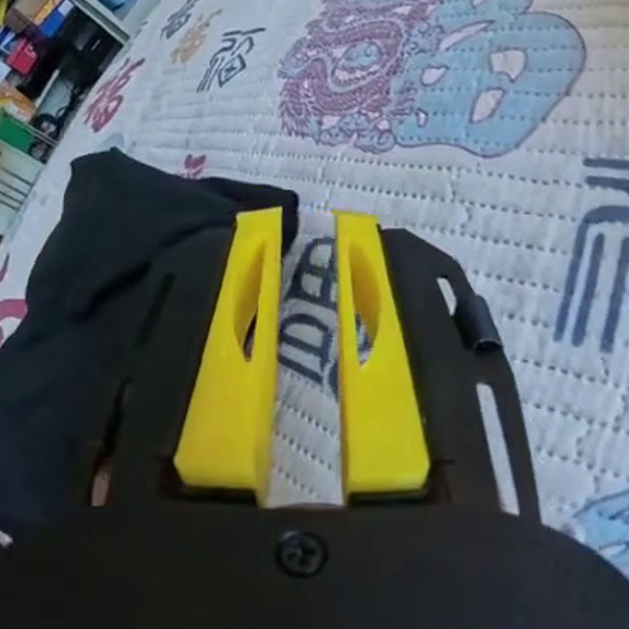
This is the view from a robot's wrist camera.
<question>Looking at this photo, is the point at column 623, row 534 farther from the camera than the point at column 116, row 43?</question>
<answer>No.</answer>
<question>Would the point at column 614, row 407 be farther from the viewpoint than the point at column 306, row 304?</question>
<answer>No.</answer>
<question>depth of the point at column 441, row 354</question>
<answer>8.0cm.</answer>
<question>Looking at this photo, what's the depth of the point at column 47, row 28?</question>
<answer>139.2cm.</answer>
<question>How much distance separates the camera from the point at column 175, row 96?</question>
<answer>34.3cm.</answer>
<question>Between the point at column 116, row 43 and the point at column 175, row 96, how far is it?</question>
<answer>186.1cm.</answer>
